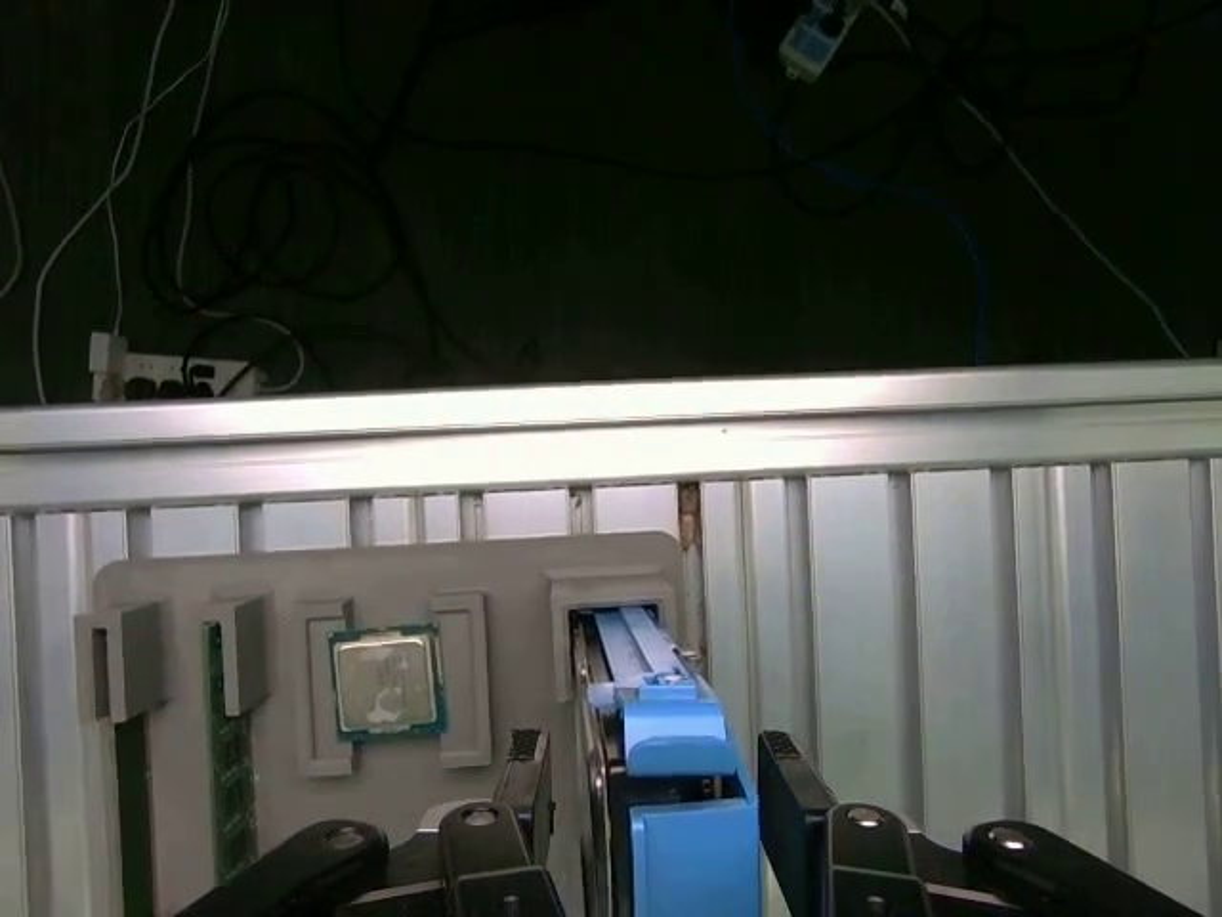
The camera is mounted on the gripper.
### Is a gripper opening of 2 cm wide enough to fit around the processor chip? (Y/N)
N.

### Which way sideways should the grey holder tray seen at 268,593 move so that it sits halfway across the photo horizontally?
Right.

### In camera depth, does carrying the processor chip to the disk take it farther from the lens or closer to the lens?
Closer.

